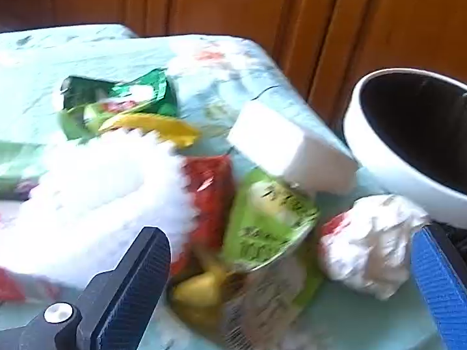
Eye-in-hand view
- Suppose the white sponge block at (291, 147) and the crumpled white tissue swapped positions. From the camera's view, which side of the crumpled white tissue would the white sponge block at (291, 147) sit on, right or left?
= right
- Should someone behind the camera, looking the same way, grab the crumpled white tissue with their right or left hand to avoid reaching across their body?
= right
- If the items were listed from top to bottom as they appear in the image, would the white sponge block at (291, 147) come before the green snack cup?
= yes
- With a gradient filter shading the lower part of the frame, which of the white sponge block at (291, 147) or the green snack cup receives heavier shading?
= the green snack cup
